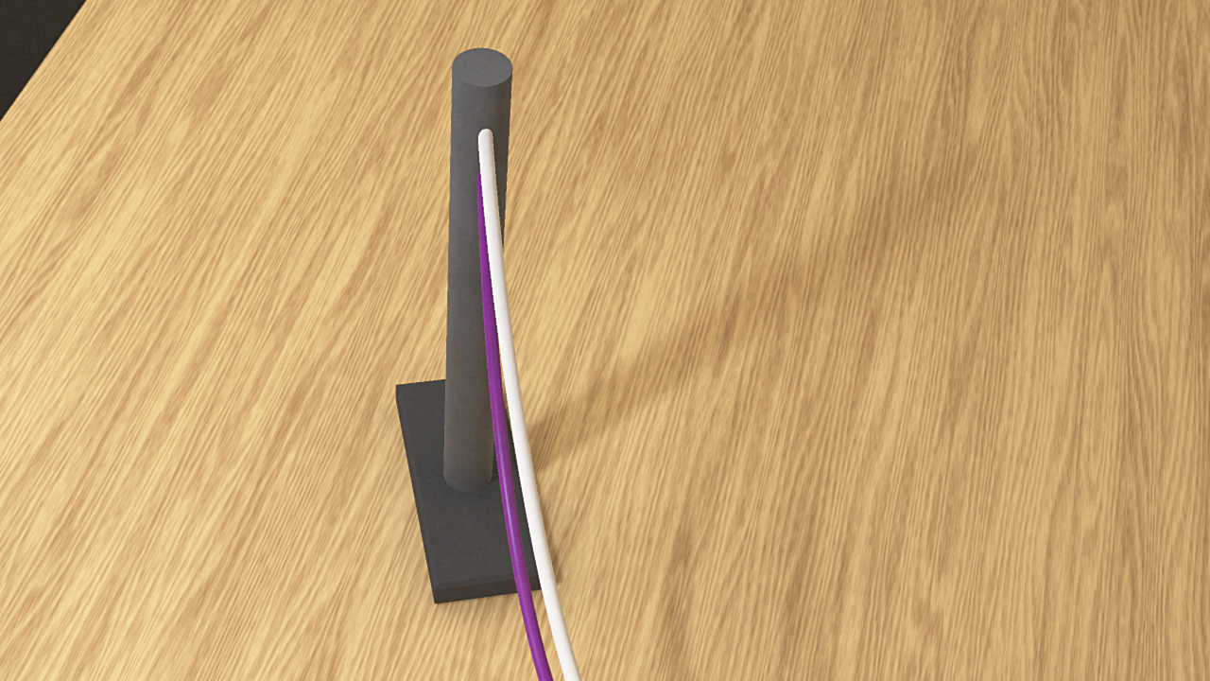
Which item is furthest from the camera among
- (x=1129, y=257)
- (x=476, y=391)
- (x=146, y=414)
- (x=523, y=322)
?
(x=1129, y=257)

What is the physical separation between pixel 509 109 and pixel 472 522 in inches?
8.94

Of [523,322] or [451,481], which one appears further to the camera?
[523,322]

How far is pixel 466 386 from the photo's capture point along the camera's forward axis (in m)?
0.820

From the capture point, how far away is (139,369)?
930 millimetres

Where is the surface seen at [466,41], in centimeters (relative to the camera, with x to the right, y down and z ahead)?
(-8.2, -17.8, 112.3)

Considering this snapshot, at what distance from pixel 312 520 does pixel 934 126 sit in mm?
450

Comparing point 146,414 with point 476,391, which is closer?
point 476,391

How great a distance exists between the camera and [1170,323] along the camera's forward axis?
100.7cm

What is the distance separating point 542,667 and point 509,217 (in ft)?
1.189

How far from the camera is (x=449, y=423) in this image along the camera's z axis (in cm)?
84.5

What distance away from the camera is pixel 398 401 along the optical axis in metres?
0.913

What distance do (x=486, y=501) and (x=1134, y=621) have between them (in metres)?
0.305

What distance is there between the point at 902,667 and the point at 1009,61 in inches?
17.82

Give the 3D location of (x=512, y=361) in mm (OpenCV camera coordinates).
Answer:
(-35, 8, 717)

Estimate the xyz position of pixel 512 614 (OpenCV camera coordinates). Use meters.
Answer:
(-0.041, 0.123, 0.849)

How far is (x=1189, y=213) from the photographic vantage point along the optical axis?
106.8 centimetres

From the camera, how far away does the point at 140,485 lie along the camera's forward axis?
0.882 meters

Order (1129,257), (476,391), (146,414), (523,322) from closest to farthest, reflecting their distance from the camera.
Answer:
(476,391)
(146,414)
(523,322)
(1129,257)

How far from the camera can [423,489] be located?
0.874 meters

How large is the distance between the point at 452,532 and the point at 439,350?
0.416 feet

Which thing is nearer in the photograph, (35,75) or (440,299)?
(440,299)

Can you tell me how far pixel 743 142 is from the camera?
108.0cm
